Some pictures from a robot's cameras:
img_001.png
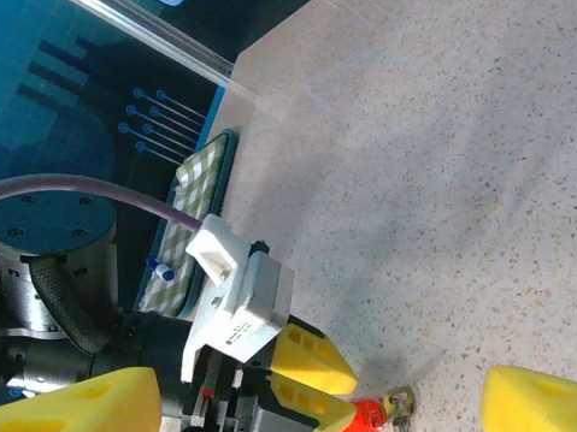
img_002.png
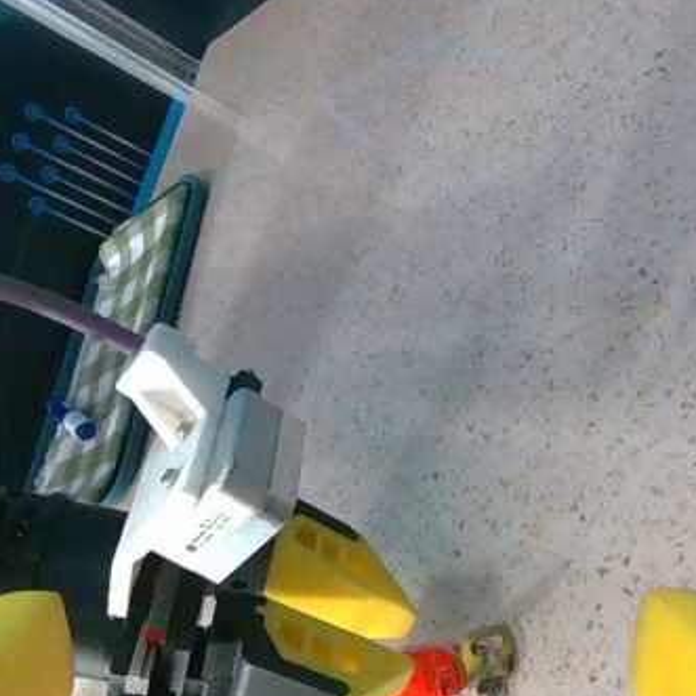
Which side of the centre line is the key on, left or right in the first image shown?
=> right
